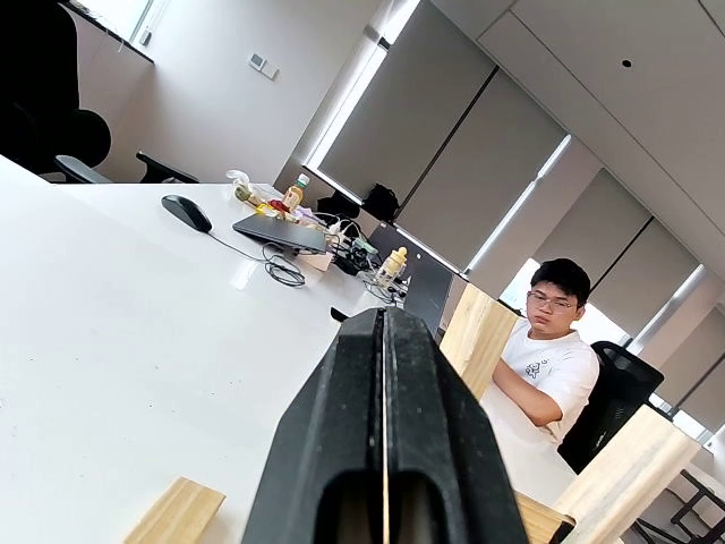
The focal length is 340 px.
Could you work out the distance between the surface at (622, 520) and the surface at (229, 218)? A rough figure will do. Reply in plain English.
Measured in 3D, the distance from the surface at (622, 520) to the surface at (229, 218) is 934 mm.
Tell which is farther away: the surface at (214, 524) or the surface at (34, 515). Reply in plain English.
Ranking the surface at (214, 524) and the surface at (34, 515) by depth, the farther comes out as the surface at (214, 524).
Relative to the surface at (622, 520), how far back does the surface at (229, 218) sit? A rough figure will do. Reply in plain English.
The depth of the surface at (229, 218) minus the depth of the surface at (622, 520) comes out to 677 mm.
